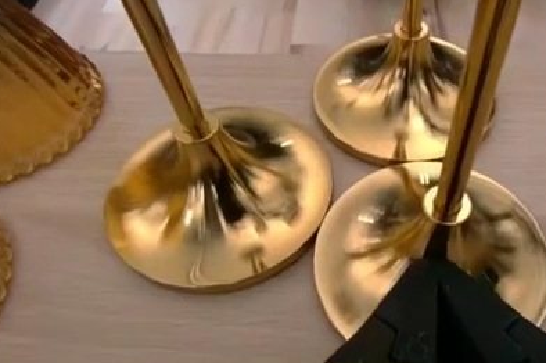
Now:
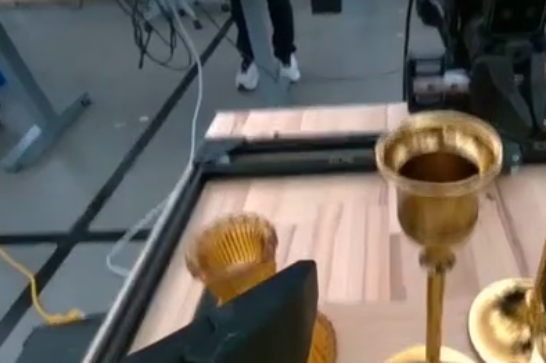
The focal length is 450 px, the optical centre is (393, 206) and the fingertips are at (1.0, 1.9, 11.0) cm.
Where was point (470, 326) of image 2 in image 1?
[315, 95]
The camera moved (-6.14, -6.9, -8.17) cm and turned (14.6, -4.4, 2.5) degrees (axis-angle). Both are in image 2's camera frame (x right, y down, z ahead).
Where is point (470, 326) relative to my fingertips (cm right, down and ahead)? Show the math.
Match in image 1: (315, 95)
Lens distortion: small
With the camera's turn undone = (315, 95) rotated by (-14.6, 4.4, -2.5) degrees = (350, 215)
Shift in x = 350 - 470 = -120 px
Pixels from centre = 350 - 393 = -43 px
Depth = (focal length · move right - pixels from centre · move ahead) / shift = (450 · (-6.14) - (-43) · (-8.17)) / (-120) = (-2763 - 351.31) / (-120) = -3114.31 / (-120) = 26.0 cm
Right of the camera = (x - centre x) · depth / focal length = (470 - 393) · 26.0 / 450 = 4.4 cm
Down from the camera = (y - centre y) · depth / focal length = (326 - 206) · 26.0 / 450 = 6.9 cm
Offset = (right, down, depth) - fingertips = (4.4, 6.9, 26.0) - (1.0, 1.9, 11.0) = (3.4, 5.0, 15.0) cm
Would closing now pinch that exact spot? no
